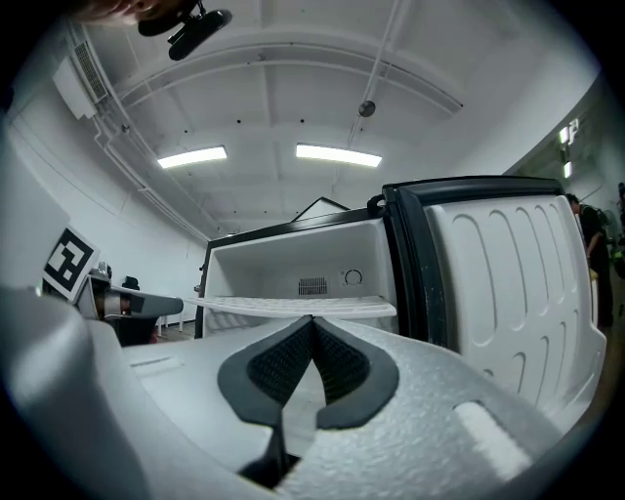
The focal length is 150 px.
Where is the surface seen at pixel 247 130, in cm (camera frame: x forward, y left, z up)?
(199.8, 108.9, 191.5)

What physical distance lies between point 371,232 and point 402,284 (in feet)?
0.31

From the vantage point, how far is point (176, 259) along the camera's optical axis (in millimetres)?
3155

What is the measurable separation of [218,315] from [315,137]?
281.4cm

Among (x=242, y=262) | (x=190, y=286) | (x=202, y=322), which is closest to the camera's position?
(x=202, y=322)

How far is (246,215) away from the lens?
4433mm

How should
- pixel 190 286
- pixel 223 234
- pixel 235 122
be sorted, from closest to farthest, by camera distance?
1. pixel 235 122
2. pixel 190 286
3. pixel 223 234

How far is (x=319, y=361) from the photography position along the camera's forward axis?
0.310ft

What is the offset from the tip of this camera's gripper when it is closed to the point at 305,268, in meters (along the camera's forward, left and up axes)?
(0.323, 0.015, -0.017)

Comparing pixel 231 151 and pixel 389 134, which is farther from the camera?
pixel 231 151

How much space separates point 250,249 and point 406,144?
10.534ft

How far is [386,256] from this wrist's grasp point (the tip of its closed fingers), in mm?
135

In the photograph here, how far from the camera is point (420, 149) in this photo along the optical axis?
2.16 metres

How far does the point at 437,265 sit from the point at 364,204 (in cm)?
408.7

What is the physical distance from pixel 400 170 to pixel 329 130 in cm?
173.5

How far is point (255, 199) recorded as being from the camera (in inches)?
150.21

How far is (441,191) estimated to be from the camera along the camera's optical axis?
0.13 metres

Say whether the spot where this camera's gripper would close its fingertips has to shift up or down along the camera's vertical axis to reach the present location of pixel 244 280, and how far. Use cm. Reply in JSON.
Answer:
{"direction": "down", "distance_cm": 5.1}

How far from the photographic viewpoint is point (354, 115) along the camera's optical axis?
5.929 feet

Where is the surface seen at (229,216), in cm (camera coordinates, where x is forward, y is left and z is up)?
(441.1, 272.7, 91.6)

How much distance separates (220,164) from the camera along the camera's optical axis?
2.60 m

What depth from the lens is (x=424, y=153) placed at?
2.11 m

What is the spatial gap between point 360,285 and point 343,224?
8.57 inches

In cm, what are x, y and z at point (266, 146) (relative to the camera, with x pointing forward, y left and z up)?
(236.6, 85.2, 179.2)

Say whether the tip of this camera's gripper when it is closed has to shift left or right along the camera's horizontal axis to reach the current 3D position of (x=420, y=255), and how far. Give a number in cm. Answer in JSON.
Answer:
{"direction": "right", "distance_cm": 11.0}

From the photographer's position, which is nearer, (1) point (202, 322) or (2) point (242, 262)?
(1) point (202, 322)
